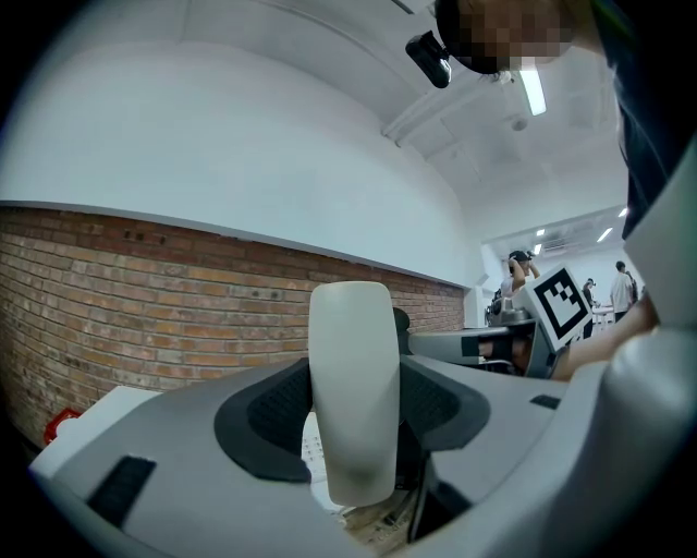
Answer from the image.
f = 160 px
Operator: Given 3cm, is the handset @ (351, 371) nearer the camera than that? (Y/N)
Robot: N
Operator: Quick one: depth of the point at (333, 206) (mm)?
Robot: That's 814mm.
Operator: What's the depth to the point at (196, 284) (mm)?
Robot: Looks like 521mm.
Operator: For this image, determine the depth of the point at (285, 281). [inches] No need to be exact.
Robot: 30in or so.
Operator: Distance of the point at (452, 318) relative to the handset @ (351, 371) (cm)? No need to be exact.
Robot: About 220cm apart.
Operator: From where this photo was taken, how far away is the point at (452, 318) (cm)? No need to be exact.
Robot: It's 182cm away.
